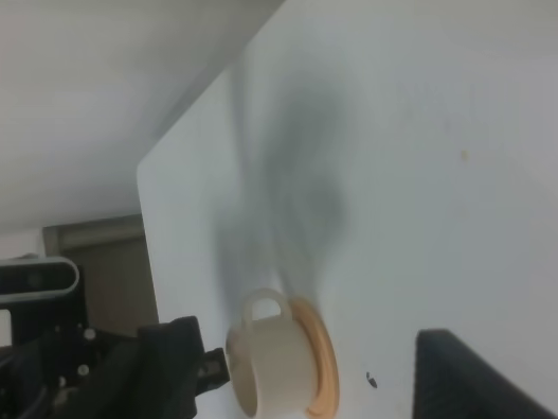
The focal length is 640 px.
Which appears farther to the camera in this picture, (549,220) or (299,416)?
(299,416)

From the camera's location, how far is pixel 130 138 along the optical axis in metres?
0.715

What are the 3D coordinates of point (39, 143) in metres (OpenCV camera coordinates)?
(-0.257, -0.071, 0.680)

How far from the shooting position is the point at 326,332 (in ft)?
1.229

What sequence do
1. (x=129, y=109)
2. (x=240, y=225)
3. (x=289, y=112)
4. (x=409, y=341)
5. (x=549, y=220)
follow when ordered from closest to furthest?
(x=549, y=220) → (x=409, y=341) → (x=289, y=112) → (x=240, y=225) → (x=129, y=109)

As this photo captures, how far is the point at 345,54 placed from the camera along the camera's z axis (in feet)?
1.053

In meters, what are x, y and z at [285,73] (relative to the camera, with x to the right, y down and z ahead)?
(0.004, -0.083, 0.392)

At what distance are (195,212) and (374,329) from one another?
0.336 m

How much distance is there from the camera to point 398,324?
302 millimetres

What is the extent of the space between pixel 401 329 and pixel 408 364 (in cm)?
1.6

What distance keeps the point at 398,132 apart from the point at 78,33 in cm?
29.8

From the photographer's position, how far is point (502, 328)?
23.8cm

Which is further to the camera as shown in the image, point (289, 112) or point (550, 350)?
point (289, 112)

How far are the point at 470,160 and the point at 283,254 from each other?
20.1 cm

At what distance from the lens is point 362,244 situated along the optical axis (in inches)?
12.81

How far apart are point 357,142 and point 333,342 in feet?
0.396

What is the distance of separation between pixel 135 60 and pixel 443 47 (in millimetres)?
347

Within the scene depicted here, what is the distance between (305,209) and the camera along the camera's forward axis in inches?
15.13

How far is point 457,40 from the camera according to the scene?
0.243 meters

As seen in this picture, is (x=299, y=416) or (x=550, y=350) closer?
(x=550, y=350)

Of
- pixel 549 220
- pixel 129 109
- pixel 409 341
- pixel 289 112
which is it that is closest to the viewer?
pixel 549 220

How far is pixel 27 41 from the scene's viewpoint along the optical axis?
0.479 meters

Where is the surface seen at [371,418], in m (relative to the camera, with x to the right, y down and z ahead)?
(0.048, 0.109, 0.337)
